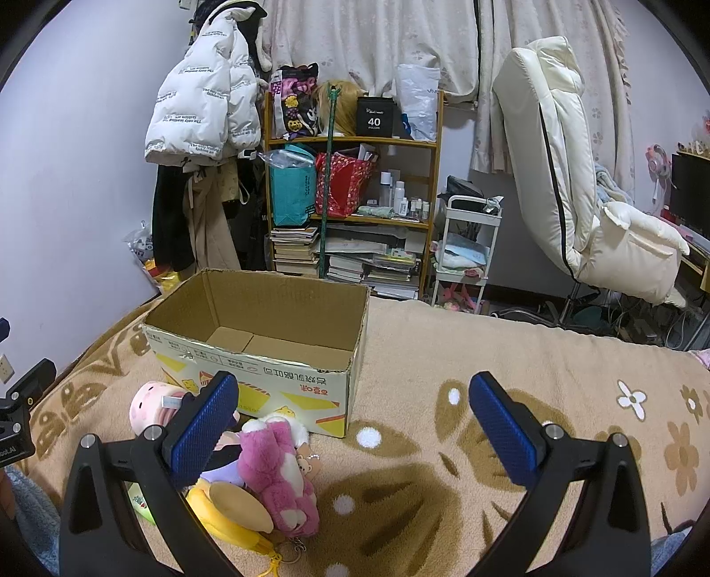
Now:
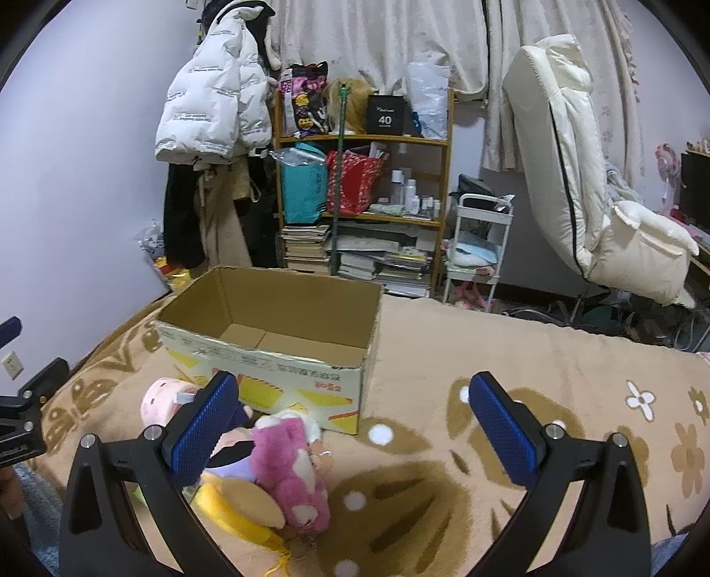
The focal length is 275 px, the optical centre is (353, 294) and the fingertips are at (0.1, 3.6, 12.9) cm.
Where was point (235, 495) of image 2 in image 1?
[223, 499]
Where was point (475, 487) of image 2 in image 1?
[465, 489]
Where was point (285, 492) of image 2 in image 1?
[273, 496]
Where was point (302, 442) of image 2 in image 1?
[289, 446]
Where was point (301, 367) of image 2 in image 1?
[288, 371]
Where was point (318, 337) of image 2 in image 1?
[305, 340]
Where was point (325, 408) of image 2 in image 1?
[312, 411]
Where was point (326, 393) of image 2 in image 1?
[312, 396]
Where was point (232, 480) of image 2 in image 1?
[220, 485]
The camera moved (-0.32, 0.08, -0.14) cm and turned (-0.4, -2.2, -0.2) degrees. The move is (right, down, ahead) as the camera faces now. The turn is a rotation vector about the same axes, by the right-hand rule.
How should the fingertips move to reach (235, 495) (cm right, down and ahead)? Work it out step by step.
Same point in image 1: (223, 499)
Lens distortion: too large to triangulate
Depth: about 12.6 cm
Right of the camera: about -7.4 cm
Down from the camera: about 12.6 cm
From the fingertips = (right, down, depth) - fingertips = (-7.4, 12.6, 12.6) - (0.1, 3.6, 12.9) = (-7.5, 9.0, -0.3) cm
Would closing now pinch that exact spot? no
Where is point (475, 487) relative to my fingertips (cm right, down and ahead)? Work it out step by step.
Same point in image 1: (465, 489)
Lens distortion: too large to triangulate
Depth: about 20.9 cm
Right of the camera: about 12.5 cm
Down from the camera: about 19.8 cm
From the fingertips = (right, down, depth) - fingertips = (12.5, 19.8, 20.9) - (0.1, 3.6, 12.9) = (12.4, 16.2, 8.0) cm
Would closing now pinch that exact spot? no
